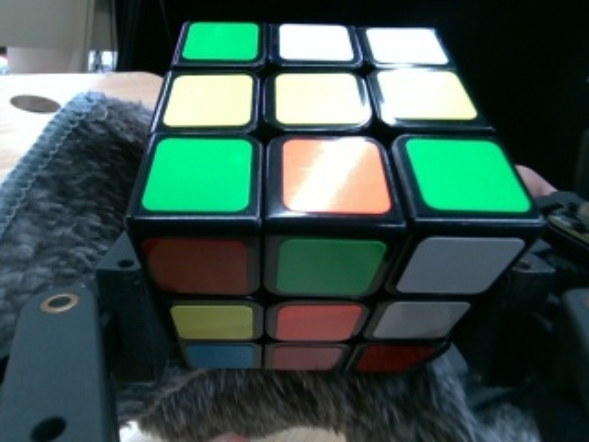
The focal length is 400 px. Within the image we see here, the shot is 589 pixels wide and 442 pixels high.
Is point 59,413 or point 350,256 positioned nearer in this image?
point 59,413

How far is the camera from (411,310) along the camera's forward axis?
0.08 metres

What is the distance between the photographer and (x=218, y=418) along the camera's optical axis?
140mm

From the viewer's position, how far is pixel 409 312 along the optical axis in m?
0.08

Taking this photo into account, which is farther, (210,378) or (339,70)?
(210,378)

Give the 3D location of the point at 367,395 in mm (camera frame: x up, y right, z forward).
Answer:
(-59, 24, 137)

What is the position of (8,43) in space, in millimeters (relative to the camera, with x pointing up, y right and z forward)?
(669, -1075, 1406)

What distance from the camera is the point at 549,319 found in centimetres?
7.7

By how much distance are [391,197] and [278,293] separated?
0.090 feet

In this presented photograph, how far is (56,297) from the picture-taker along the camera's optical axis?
2.70 inches

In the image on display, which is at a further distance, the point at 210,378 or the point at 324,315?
the point at 210,378

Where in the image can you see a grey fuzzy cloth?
[28,229]

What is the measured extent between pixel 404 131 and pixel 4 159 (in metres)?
0.35

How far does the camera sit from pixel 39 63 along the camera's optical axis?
160.9 cm

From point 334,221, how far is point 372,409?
9.9cm

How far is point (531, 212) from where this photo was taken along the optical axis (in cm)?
6.6

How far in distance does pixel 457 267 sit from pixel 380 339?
0.03m

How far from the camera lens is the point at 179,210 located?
61 mm
